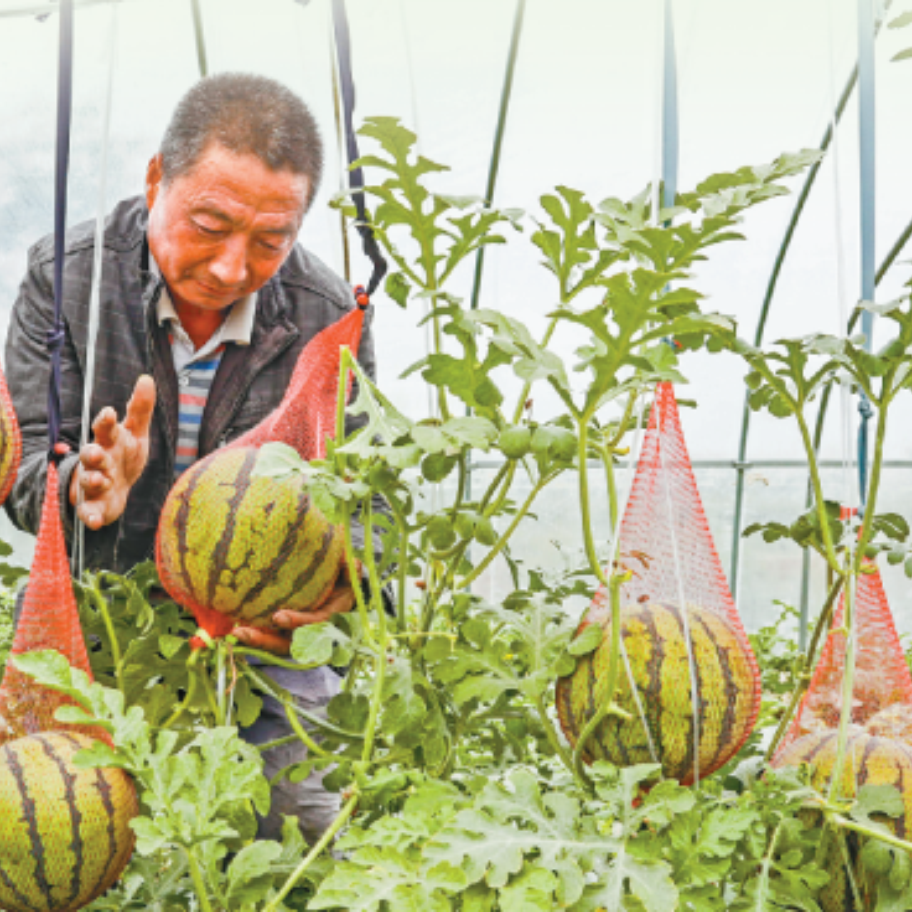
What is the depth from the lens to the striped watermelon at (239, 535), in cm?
136.8
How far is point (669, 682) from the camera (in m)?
1.28
